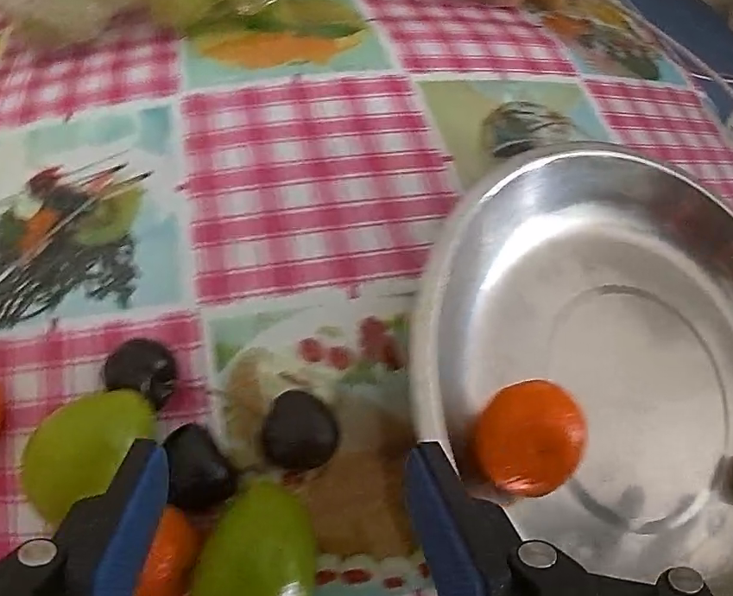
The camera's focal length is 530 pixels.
Calculate the distance from the table near [290, 152] to the steel bowl near [601, 187].
151 mm.
What is the depth value of the green mango near [255, 567]?
133 mm.
When you look at this picture and think about how far things are from the camera, which would you say is nearer, the tangerine near [529, 437] or the surface at [361, 285]?
The tangerine near [529, 437].
